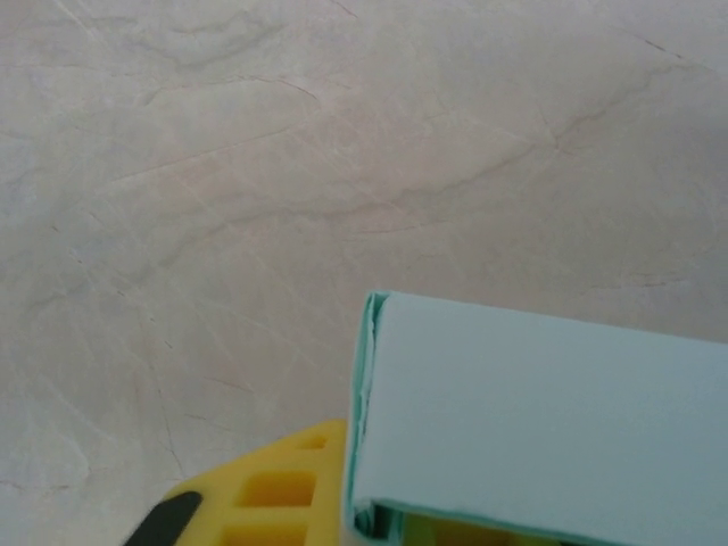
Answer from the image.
Input: How much distance lies between the spot at pixel [502, 39] and the spot at pixel [254, 374], point to point? Give it in inches. Number only.
Output: 7.9
Input: quick q: the spot at pixel [656, 80] farther from cam than the spot at pixel [115, 73]? (yes/no)
Output: no
Input: For my depth test, please say which of the spot at pixel [254, 374] and the spot at pixel [288, 96] is the farther object.
Output: spot at pixel [288, 96]
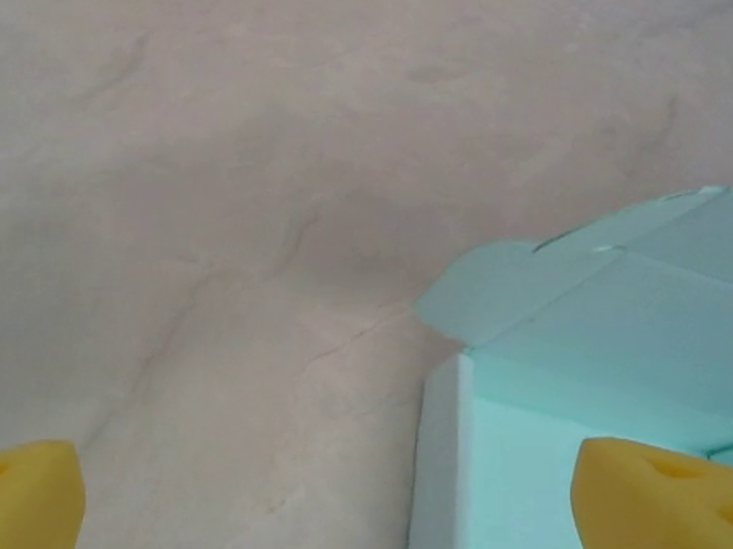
Input: How much distance lies between the spot at pixel [221, 160] and the spot at pixel [586, 264], point to point? Give it in inches. Number only.
Output: 7.8
Input: quick q: the spot at pixel [497, 50] farther from cam than the spot at pixel [221, 160]? (yes/no)
Output: yes
Input: For my depth test, please say which of the spot at pixel [398, 53] and the spot at pixel [586, 264] is the farther object.
Output: spot at pixel [398, 53]
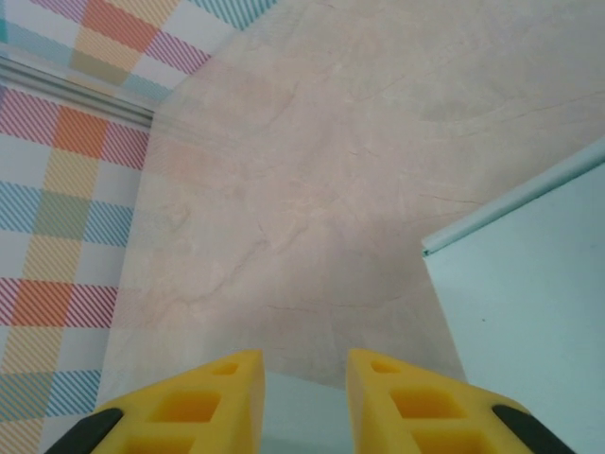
Input: How much distance lies between the spot at pixel [334, 398] and the spot at pixel [372, 382], point to point? Give it in inches. Number only.
Output: 7.2
Input: quick q: the spot at pixel [464, 277] farther from cam than the spot at pixel [114, 315]? (yes/no)
Output: no
Input: For my depth test, please say which of the spot at pixel [334, 398] and the spot at pixel [372, 382] is the farther object.
Output: spot at pixel [334, 398]
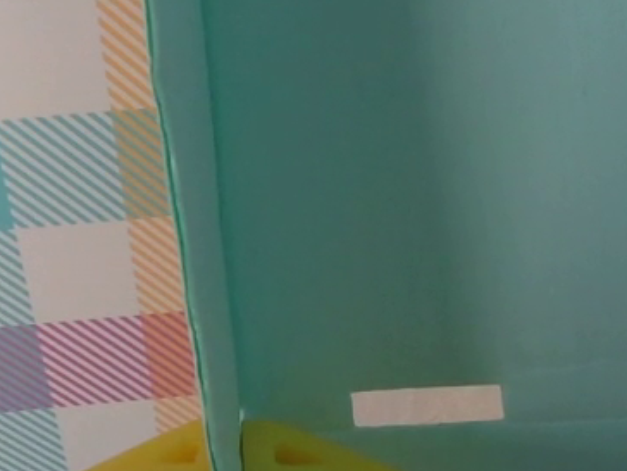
Input: How much distance lies between the spot at pixel [54, 113] and the spot at pixel [83, 88], point to point? Give it in inches. Number only.
Output: 1.1
